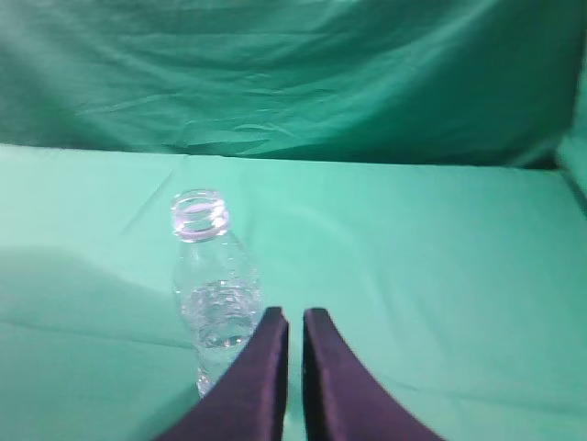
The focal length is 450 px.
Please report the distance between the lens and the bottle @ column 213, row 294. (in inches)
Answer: 10.2 inches
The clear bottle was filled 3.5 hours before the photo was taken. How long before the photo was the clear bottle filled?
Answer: It was filled 3.5 hours before the photo was taken.
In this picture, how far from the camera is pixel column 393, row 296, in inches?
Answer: 16.4 inches
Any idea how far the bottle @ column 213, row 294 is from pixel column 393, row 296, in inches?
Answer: 8.4 inches
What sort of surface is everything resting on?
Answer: A flat, green surface.
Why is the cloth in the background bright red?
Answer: It's green, not red.
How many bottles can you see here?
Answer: One.
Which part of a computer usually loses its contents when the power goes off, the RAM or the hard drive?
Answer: The RAM.
